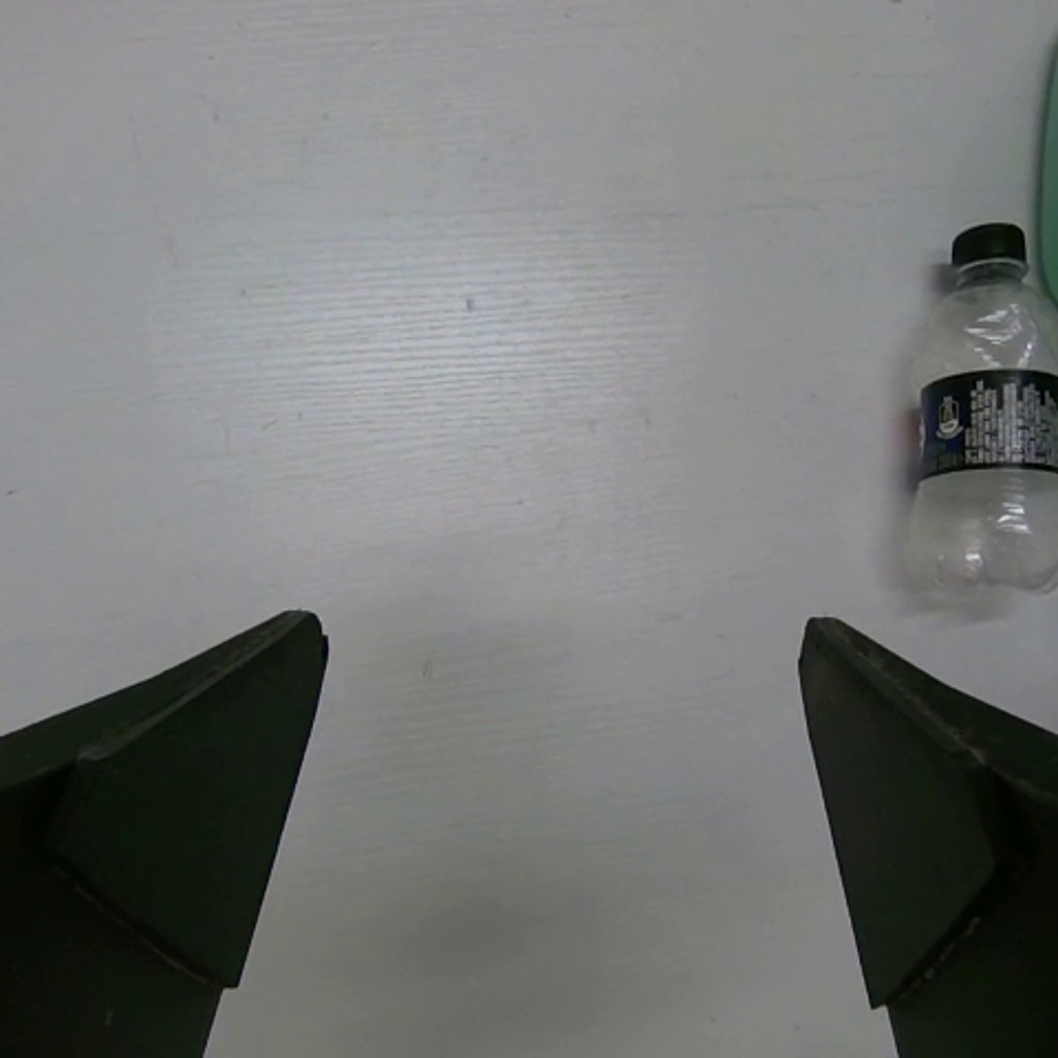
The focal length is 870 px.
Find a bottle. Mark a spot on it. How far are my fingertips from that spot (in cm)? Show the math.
Where the fingertips would meet: at (556, 634), depth ≈ 14.9 cm
Bottle: at (992, 508), depth ≈ 34.0 cm
Ahead = object depth − fingertip depth = 34.0 − 14.9 = 19.1 cm
Right of the fingertips ≈ 16.5 cm
Down from the fingertips ≈ -2.8 cm
Distance = √(ahead² + right² + down²) = √(19.1² + 16.5² + (-2.8)²) = 25.4 cm
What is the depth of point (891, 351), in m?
0.392
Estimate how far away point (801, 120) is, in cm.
39.0
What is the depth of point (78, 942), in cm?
8.2
